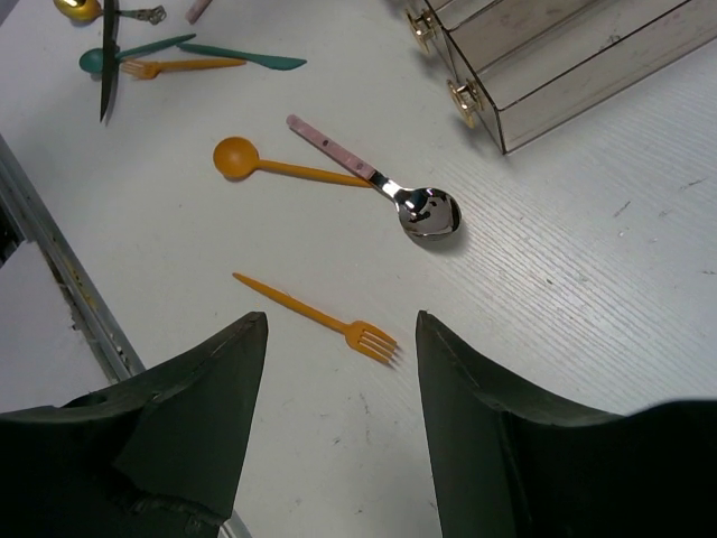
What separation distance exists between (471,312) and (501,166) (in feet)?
0.378

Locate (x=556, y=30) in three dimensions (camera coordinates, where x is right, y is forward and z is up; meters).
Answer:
(0.157, 0.345, 0.194)

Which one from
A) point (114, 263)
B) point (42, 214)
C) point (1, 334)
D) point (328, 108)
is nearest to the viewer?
point (328, 108)

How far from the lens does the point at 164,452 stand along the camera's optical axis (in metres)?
0.072

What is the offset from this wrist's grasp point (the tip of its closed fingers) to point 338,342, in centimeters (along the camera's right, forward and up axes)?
(-1.0, 20.6, -3.7)

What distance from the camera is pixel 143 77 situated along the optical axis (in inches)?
20.97

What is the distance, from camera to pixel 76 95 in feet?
1.912

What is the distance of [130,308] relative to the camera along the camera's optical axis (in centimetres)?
45.5

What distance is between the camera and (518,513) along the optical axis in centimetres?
6.3

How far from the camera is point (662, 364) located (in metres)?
0.270

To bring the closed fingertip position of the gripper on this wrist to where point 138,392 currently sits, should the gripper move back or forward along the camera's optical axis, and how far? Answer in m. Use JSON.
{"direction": "back", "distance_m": 0.070}

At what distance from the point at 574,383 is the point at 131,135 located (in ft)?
1.736

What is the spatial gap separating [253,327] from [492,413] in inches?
3.15

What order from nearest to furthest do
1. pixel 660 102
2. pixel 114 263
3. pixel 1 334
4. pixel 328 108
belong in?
pixel 660 102
pixel 328 108
pixel 114 263
pixel 1 334

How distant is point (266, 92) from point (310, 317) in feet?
0.800

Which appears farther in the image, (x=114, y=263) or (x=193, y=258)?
(x=114, y=263)

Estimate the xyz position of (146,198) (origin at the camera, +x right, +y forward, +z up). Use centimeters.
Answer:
(-23.6, 48.3, 8.5)

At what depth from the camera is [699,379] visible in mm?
261

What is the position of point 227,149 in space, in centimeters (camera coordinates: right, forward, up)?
(-13.0, 43.3, 12.5)

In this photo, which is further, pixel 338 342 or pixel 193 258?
pixel 193 258

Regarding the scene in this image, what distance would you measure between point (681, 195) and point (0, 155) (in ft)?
2.648

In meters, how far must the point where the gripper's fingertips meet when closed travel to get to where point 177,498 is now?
0.079

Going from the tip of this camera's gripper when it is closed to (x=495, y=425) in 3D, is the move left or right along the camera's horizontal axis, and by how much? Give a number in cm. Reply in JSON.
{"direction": "right", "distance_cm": 2.7}

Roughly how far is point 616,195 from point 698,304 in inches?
3.40

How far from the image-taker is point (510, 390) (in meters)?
0.083

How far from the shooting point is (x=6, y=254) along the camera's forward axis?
55.8cm

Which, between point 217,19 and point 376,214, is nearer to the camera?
point 376,214
